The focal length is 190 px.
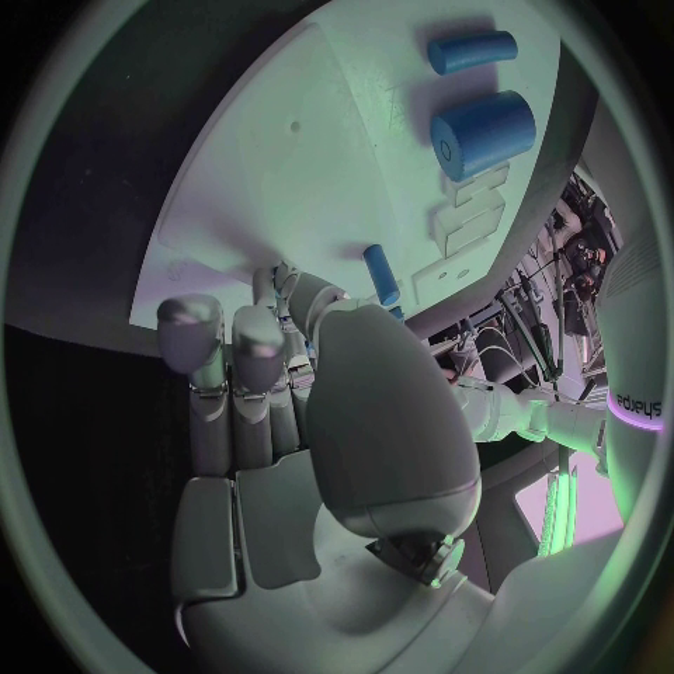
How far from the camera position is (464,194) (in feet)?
0.357

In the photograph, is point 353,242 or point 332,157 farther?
point 353,242

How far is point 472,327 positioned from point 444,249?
1.379 meters

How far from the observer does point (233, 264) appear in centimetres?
11.6

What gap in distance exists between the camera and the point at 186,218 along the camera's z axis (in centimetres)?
7.7

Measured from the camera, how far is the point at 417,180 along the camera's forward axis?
0.108 metres

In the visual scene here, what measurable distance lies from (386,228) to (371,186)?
3.9 cm

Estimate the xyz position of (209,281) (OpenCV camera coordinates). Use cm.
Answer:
(-10.2, -3.7, 13.6)

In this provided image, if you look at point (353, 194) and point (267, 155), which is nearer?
point (267, 155)

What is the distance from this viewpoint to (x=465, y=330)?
1.256 m

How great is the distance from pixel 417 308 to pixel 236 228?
1.038 ft

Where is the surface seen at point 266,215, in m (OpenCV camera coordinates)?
(-0.038, -0.055, 0.096)

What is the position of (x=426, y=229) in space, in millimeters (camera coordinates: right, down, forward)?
(89, -81, 155)

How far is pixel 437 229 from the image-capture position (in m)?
0.149

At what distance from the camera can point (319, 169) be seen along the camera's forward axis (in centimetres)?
8.6

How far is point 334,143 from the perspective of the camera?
0.254 feet

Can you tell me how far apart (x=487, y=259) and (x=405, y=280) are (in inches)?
6.90

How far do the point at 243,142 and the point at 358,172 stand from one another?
0.211ft

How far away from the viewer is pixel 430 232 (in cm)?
16.0

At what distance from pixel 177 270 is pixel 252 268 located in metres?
0.062

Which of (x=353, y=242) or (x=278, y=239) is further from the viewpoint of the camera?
(x=353, y=242)
